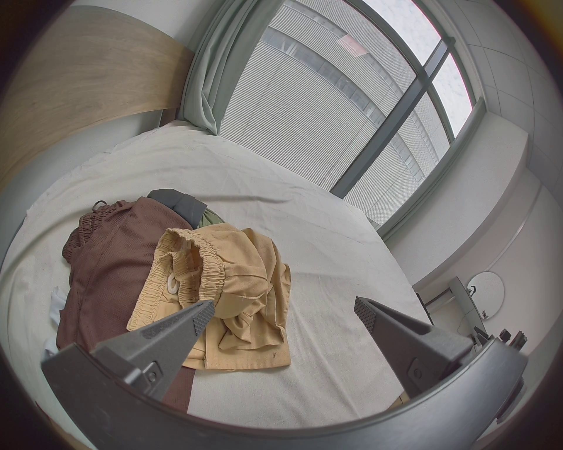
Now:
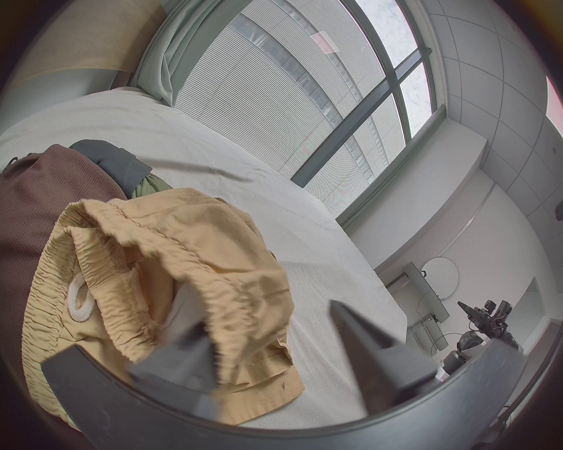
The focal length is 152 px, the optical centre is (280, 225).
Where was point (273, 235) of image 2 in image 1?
[297, 250]
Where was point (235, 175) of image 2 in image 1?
[271, 199]
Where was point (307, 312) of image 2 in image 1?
[313, 313]
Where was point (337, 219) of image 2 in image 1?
[381, 228]
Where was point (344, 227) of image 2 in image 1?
[388, 236]
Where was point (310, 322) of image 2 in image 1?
[314, 321]
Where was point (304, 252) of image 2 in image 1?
[325, 265]
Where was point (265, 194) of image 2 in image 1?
[297, 213]
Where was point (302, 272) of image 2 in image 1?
[317, 282]
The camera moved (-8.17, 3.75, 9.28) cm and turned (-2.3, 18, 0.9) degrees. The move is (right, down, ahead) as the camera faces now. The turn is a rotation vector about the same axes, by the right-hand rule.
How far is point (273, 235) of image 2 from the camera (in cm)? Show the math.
Same point in image 1: (297, 250)
Lens distortion: small
Without the rotation = (297, 250) rotated by (2.3, -18, -0.9) degrees = (249, 244)
Shift in x = 249 - 273 = -24 px
Pixels from centre = 249 - 280 = -31 px
Depth = (focal length * move right - pixels from centre * move ahead) / shift = (152 * (-8.17) - (-31) * 9.28) / (-24) = (-1241.84 - (-287.68)) / (-24) = -954.16 / (-24) = 39.8 cm
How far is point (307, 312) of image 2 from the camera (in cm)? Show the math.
Same point in image 1: (313, 313)
Lens distortion: too large to triangulate
Depth ~ 27.8 cm
